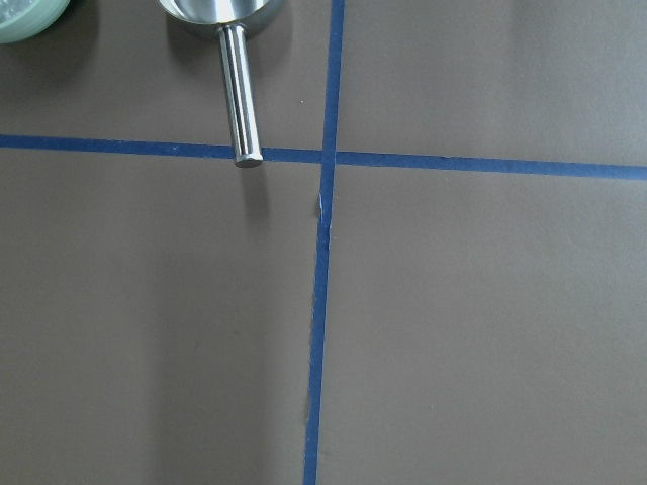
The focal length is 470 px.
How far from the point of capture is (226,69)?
310 mm

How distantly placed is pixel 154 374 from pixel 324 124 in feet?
0.76

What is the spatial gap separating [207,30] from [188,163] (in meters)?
0.10

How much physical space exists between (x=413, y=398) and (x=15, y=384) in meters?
0.31

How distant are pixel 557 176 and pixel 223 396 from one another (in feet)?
0.99

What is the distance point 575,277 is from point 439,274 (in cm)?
10.2

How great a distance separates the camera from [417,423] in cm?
35.2

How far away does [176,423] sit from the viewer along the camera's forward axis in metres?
0.36

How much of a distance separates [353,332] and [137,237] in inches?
7.08

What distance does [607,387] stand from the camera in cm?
34.9

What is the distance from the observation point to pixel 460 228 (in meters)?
0.35

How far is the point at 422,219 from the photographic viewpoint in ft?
1.16

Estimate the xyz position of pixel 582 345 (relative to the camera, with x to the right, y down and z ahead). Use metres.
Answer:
(0.193, 0.078, 0.350)

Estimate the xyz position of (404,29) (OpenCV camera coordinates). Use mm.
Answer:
(61, -160, 355)

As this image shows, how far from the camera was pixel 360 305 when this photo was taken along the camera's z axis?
0.35 meters

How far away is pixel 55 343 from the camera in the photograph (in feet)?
1.18

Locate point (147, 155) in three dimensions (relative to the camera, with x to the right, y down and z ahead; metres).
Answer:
(-0.136, -0.066, 0.359)

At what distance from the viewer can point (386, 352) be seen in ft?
1.16
